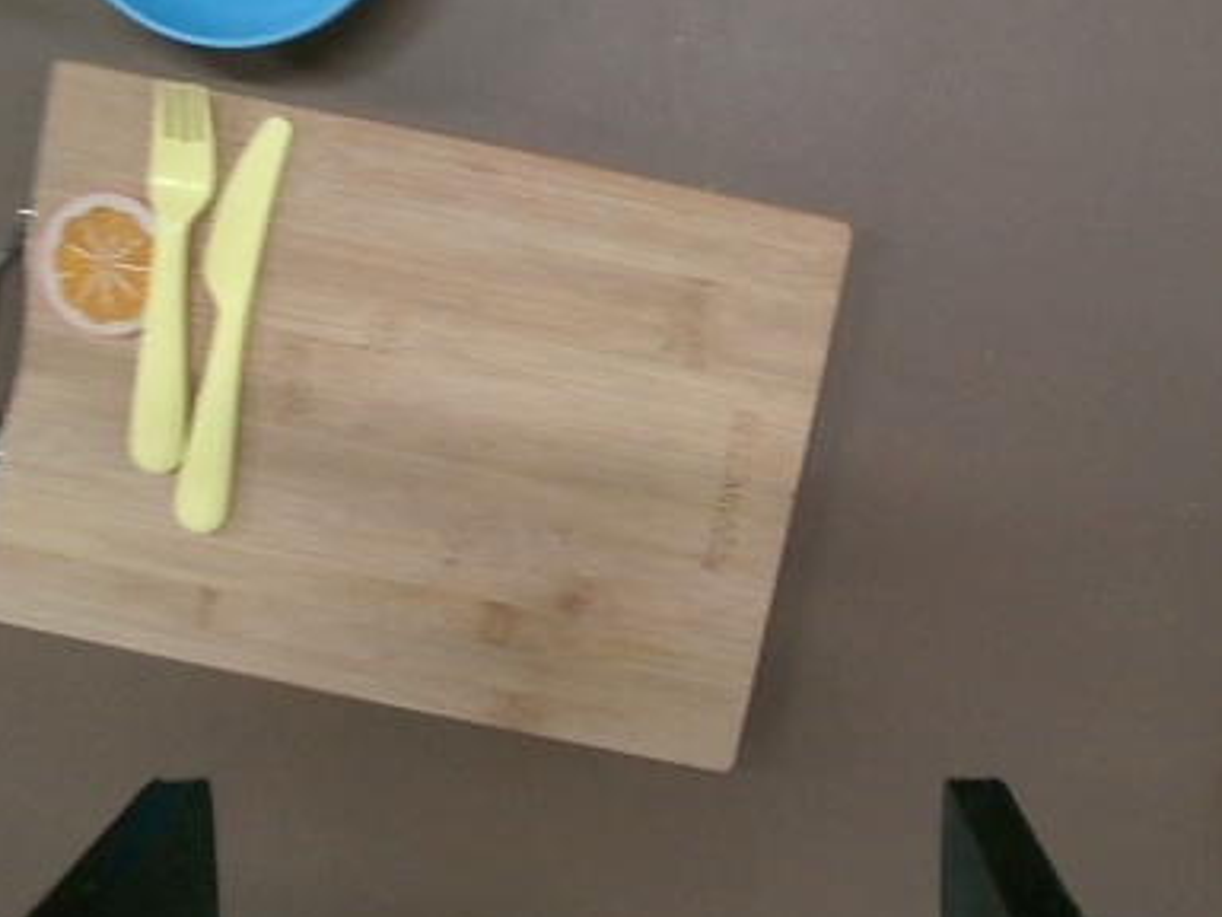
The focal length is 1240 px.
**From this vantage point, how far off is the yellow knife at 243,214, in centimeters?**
49

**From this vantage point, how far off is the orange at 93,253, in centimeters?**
50

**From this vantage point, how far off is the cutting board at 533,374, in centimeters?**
50

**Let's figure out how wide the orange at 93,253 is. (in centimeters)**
5

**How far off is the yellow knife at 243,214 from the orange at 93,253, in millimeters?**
64

